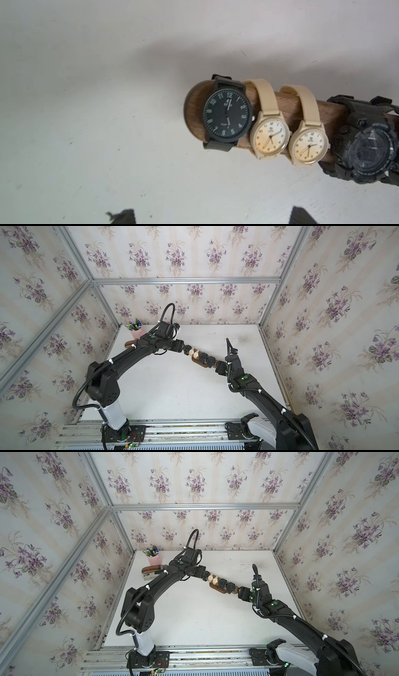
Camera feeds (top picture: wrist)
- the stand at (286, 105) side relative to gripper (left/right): right
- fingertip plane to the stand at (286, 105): 4 inches
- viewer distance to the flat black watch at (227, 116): 7 inches
